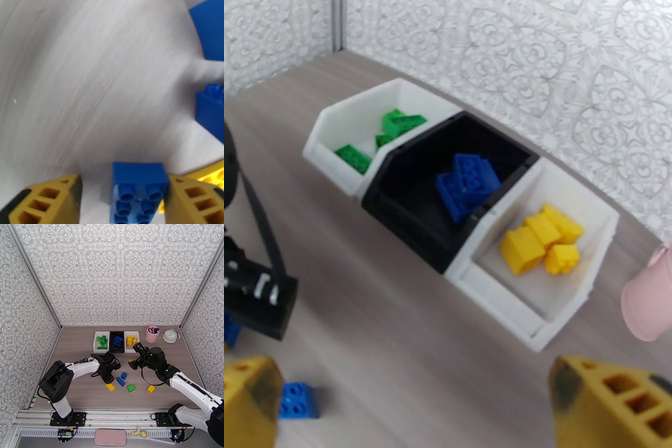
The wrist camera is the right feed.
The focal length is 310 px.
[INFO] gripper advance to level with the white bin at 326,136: 34.0 cm.
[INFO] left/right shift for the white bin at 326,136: 12.5 cm left.
